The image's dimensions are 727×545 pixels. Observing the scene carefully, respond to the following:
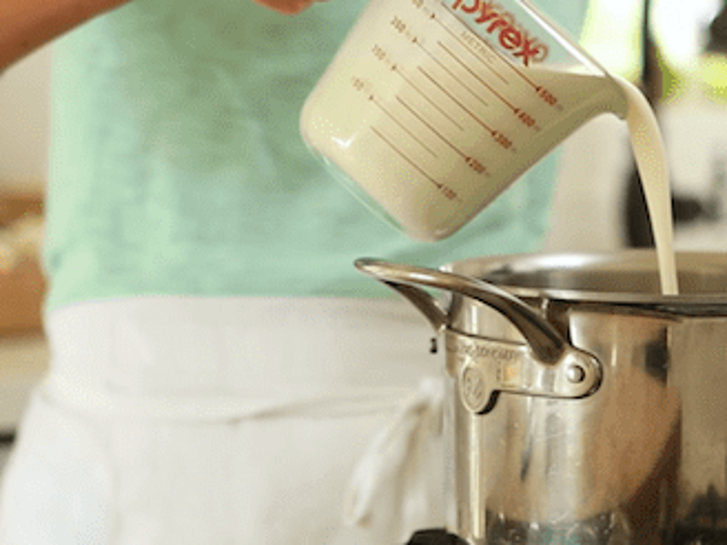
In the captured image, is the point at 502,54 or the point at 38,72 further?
the point at 38,72

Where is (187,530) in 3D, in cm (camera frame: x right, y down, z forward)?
(-10, 15, 95)

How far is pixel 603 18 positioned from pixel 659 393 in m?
2.05

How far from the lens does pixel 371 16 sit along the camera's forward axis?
682mm

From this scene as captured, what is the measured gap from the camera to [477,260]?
25.9 inches

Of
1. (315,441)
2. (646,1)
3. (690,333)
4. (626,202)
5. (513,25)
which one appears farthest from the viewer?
(626,202)

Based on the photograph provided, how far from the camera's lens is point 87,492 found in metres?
0.97

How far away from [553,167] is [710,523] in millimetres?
512

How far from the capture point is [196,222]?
3.17 feet

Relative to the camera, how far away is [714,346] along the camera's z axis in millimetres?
539

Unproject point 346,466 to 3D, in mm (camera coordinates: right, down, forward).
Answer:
(-10, 114, 939)

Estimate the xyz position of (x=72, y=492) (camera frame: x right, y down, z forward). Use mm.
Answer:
(-176, 134, 980)

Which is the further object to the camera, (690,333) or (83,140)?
(83,140)

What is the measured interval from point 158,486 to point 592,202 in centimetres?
149

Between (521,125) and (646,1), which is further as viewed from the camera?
(646,1)

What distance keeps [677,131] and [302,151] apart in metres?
1.61

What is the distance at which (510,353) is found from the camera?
0.57 m

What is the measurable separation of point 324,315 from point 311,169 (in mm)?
91

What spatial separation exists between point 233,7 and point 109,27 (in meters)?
0.08

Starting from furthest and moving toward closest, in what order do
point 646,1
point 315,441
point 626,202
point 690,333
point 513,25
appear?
point 626,202
point 646,1
point 315,441
point 513,25
point 690,333

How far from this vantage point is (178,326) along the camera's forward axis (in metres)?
0.96

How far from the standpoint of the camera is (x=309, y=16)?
0.95 metres

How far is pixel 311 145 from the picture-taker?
729 millimetres
